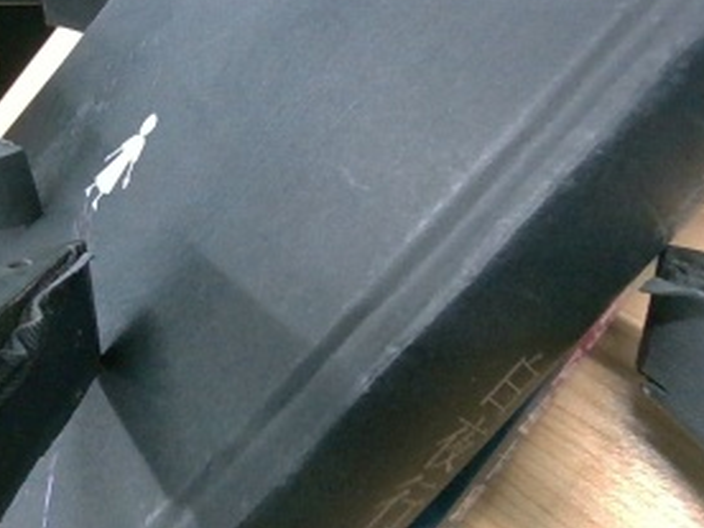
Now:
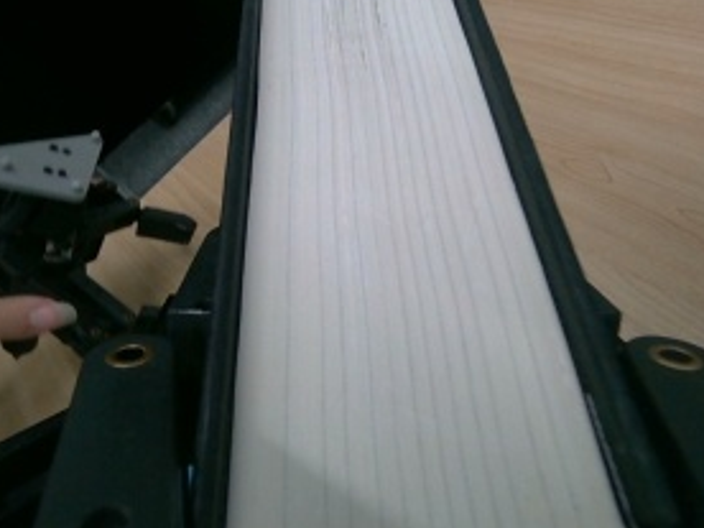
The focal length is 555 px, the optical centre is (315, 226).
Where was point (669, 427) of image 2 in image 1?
on the gripper
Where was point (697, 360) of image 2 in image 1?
on the gripper
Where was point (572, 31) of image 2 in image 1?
out of view
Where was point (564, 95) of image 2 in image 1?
out of view
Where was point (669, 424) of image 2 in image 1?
on the gripper
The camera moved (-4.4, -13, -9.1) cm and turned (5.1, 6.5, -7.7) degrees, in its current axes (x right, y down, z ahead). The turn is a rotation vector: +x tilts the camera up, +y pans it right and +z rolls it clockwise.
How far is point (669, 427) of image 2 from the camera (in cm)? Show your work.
Same point in image 1: it moves with the camera, so can't triangulate
Estimated depth ≈ 5.9 cm
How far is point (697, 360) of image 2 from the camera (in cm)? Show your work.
Same point in image 1: it moves with the camera, so can't triangulate
Estimated depth ≈ 6.8 cm
